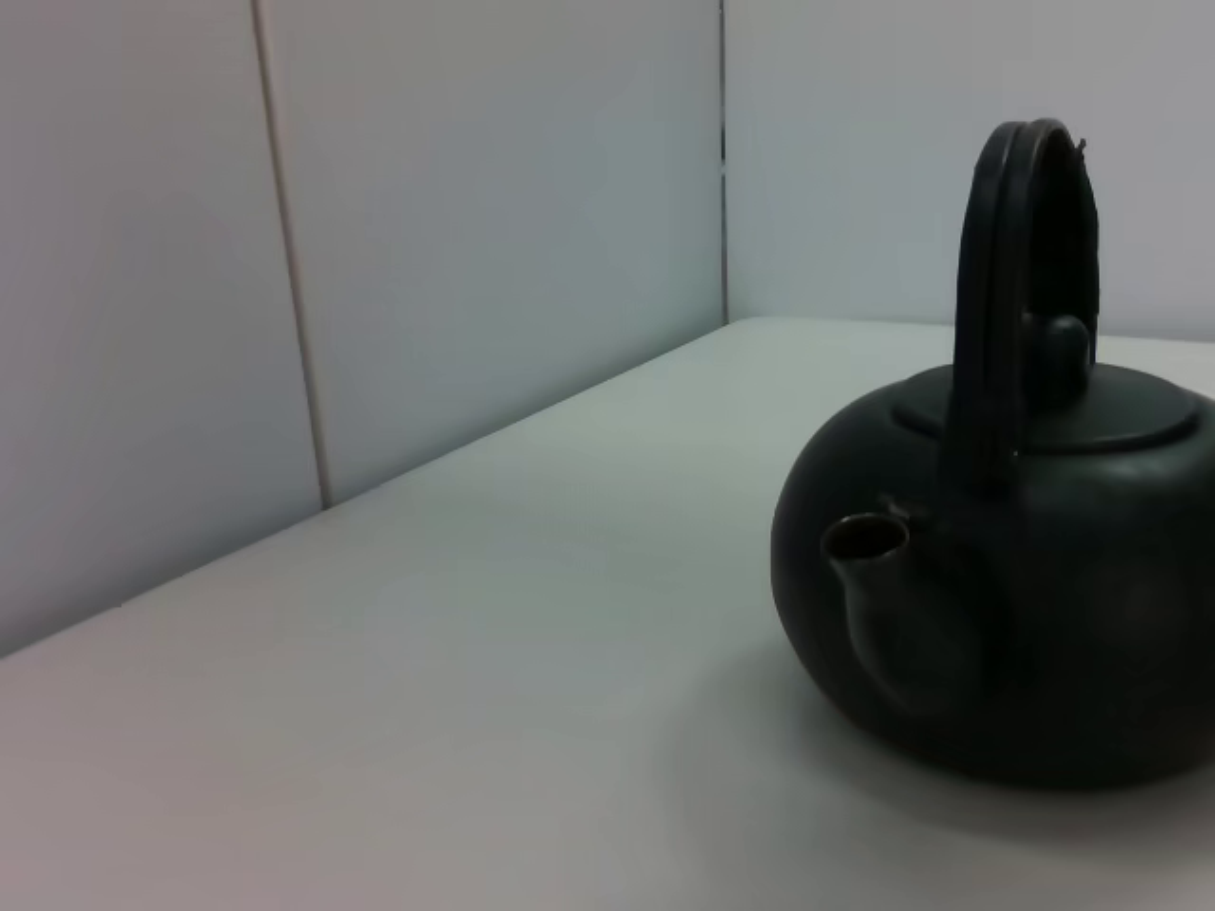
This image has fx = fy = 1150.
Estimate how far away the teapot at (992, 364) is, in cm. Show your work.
Real size: about 15.1 cm
Edges: (992, 133), (992, 779)
Size in pixels = 779 - 133 = 646 px
Distance from the camera = focal length * real size / size in pixels = 1150 * 15.1 / 646 = 26.9 cm
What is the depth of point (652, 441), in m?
0.566
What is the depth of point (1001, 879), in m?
0.256
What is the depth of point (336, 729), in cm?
33.4
